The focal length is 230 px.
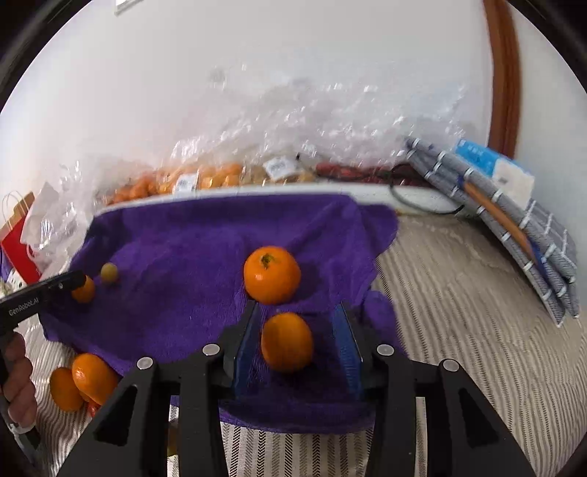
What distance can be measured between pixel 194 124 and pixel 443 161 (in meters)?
0.415

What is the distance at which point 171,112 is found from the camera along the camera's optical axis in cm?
33.1

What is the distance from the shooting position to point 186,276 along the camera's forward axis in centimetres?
19.8

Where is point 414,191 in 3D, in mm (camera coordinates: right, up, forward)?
(146, 73, 251)

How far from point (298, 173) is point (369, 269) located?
0.200m

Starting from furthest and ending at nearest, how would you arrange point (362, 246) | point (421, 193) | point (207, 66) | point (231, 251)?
point (207, 66) > point (421, 193) > point (231, 251) > point (362, 246)

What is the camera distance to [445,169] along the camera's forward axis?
220 millimetres

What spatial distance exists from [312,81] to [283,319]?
0.385m

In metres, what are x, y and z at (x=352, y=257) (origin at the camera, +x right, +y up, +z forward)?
(0.041, -0.006, 0.168)

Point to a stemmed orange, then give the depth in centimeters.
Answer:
(272,275), 15.2 centimeters

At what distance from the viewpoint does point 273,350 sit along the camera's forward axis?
11.5 cm

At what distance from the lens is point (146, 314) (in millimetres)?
164

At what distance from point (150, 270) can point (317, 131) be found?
0.985 feet

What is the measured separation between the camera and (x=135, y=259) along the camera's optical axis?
222 millimetres

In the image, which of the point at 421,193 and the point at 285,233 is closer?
the point at 285,233

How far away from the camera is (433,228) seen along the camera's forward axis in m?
0.242

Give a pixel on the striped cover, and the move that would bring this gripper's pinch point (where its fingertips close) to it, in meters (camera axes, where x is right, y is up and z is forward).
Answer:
(459, 312), offset (0.137, -0.017, 0.023)

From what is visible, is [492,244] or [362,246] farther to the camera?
[492,244]

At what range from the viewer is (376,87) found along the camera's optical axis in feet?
1.033
